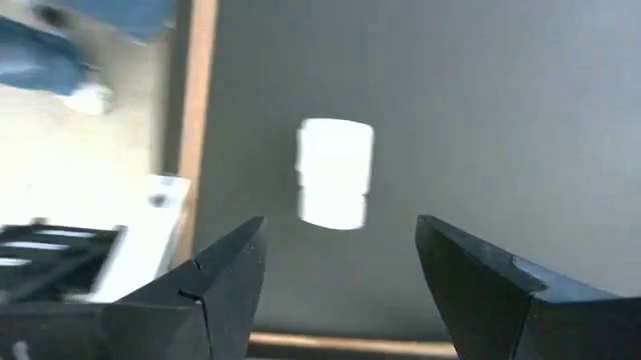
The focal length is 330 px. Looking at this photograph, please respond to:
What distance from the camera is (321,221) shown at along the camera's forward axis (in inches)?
7.51

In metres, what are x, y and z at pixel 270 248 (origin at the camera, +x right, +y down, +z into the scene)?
(-0.032, 0.045, 0.216)

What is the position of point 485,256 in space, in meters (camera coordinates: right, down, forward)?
(0.038, 0.018, 0.074)

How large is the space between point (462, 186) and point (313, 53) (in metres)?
0.133

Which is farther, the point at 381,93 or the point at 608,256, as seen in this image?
the point at 608,256

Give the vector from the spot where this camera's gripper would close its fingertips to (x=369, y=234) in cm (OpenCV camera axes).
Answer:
(2.3, 1.8, 11.1)

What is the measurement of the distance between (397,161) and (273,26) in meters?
0.117

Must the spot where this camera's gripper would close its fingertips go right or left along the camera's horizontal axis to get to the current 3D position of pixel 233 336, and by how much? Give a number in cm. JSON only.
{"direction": "left", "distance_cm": 3.1}

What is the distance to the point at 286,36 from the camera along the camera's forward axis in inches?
8.07

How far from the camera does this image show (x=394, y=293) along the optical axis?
0.226 metres

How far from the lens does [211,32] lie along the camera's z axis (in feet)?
0.657

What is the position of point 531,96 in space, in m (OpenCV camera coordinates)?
(0.145, -0.057, 0.222)

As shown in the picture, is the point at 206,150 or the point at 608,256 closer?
the point at 206,150

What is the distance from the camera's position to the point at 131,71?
0.199m

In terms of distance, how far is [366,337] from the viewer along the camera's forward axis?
0.227 meters

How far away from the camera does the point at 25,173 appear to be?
201 mm

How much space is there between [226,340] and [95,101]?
0.627 feet

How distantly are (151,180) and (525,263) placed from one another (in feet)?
0.655

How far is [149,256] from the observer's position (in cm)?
18.3

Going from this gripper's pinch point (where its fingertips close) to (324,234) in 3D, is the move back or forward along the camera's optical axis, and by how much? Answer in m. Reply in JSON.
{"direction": "forward", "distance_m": 0.109}

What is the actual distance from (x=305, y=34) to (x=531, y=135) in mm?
168

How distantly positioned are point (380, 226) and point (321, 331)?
83mm

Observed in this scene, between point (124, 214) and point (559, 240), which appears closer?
point (124, 214)

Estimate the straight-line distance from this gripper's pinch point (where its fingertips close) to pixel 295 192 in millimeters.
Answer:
108

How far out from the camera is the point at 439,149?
220 mm
